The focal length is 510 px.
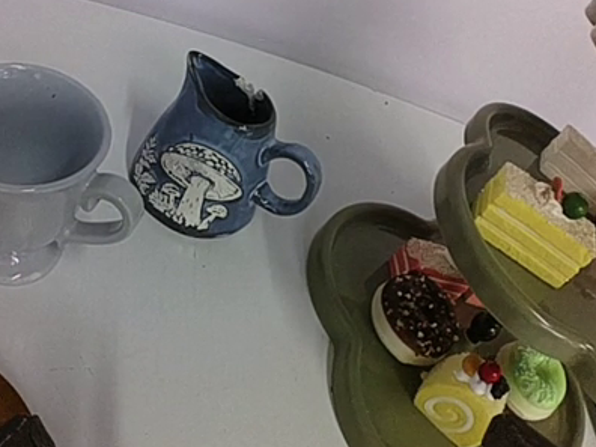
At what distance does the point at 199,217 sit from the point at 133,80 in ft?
0.535

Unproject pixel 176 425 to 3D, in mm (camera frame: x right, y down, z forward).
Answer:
(-63, 108, 254)

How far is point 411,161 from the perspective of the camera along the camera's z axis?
52.9 centimetres

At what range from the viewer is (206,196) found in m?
0.317

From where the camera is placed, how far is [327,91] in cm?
54.4

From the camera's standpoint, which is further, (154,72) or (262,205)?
(154,72)

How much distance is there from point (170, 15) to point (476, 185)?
38.6 cm

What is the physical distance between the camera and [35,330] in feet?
0.810

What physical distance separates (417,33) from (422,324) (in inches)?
14.57

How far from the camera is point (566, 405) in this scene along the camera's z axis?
0.390 meters

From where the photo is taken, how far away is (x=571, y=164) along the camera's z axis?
0.320m

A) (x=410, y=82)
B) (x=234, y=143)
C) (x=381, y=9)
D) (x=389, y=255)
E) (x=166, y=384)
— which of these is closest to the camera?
(x=166, y=384)

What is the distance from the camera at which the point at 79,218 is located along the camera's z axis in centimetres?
25.2

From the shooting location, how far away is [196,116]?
298 millimetres

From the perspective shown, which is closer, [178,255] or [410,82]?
[178,255]

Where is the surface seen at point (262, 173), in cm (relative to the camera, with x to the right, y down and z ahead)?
(-2.3, -3.2, 32.9)

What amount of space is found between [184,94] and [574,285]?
26.1 cm

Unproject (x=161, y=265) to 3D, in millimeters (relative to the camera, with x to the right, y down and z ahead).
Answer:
(-84, 27, 312)

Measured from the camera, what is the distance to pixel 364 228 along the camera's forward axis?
415 millimetres

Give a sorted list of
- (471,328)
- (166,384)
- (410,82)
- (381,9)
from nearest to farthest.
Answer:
(166,384)
(471,328)
(381,9)
(410,82)

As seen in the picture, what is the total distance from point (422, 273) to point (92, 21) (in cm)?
37.3

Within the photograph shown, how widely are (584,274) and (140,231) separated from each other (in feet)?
0.915

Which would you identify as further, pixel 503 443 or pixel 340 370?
pixel 340 370
